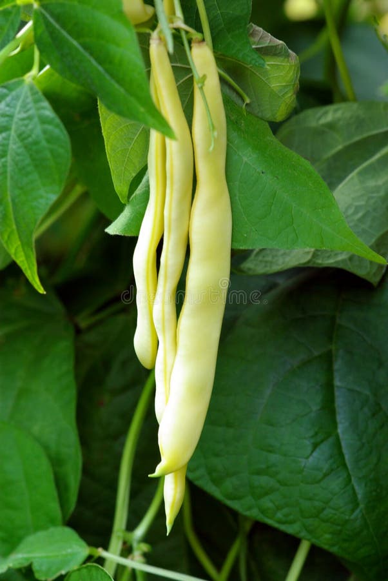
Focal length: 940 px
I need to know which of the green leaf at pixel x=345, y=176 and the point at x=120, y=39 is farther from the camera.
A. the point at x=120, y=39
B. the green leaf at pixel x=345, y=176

B.

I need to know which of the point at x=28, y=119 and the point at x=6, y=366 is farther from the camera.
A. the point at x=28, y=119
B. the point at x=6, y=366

B.

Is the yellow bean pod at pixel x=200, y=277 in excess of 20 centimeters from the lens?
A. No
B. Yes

B.

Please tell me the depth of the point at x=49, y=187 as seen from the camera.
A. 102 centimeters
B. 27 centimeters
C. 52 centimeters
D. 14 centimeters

B.

